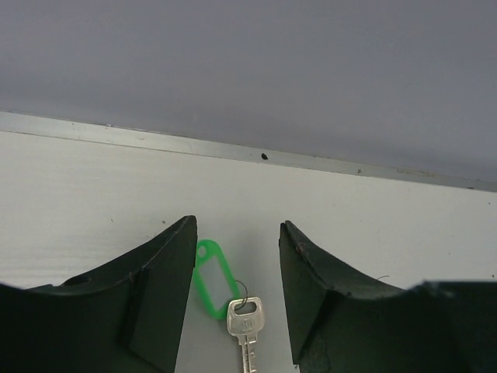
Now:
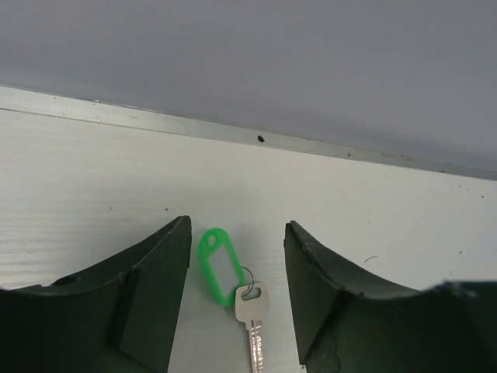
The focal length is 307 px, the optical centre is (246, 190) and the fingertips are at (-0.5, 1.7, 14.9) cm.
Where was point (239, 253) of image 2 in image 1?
[232, 266]
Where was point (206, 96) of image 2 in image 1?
[207, 117]
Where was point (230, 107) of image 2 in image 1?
[231, 127]
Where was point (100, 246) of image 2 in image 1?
[102, 255]
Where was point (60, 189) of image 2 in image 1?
[70, 202]
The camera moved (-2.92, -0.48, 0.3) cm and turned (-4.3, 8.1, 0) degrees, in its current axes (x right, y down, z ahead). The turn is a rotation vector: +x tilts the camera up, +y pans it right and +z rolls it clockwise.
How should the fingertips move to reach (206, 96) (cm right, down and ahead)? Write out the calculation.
Same point in image 1: (207, 117)
Lens distortion: small
Corrected for the turn = (207, 117) rotated by (4.3, -8.1, 0) degrees = (160, 90)
Parallax in x = 160 − 206 = -46 px
Pixels from centre = 160 − 246 = -86 px
Depth = (focal length × move right − pixels from centre × move ahead) ÷ parallax = (307 × (-2.92) − (-86) × 0.3) ÷ (-46) = (-896.44 − (-25.8)) ÷ (-46) = -870.64 ÷ (-46) = 18.9 cm
Right of the camera = (x − centre x) × depth ÷ focal length = (206 − 246) × 18.9 ÷ 307 = -2.5 cm
Down from the camera = (y − centre y) × depth ÷ focal length = (96 − 190) × 18.9 ÷ 307 = -5.8 cm
From the fingertips = (right, down, depth) − fingertips = (-2.5, -5.8, 18.9) − (-0.5, 1.7, 14.9) = (-2.0, -7.5, 4.0) cm
Would the fingertips close on that exact spot? no
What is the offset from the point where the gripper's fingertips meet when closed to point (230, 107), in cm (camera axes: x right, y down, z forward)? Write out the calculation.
Same point in image 1: (231, 127)
Lens distortion: small
Corrected for the turn = (231, 127) rotated by (4.3, -8.1, 0) degrees = (186, 101)
Parallax in x = 186 − 230 = -44 px
Pixels from centre = 186 − 246 = -60 px
Depth = (focal length × move right − pixels from centre × move ahead) ÷ parallax = (307 × (-2.92) − (-60) × 0.3) ÷ (-44) = (-896.44 − (-18)) ÷ (-44) = -878.44 ÷ (-44) = 20.0 cm
Right of the camera = (x − centre x) × depth ÷ focal length = (230 − 246) × 20.0 ÷ 307 = -1.0 cm
Down from the camera = (y − centre y) × depth ÷ focal length = (107 − 190) × 20.0 ÷ 307 = -5.4 cm
From the fingertips = (right, down, depth) − fingertips = (-1.0, -5.4, 20.0) − (-0.5, 1.7, 14.9) = (-0.5, -7.1, 5.1) cm
Would the fingertips close on that exact spot? no
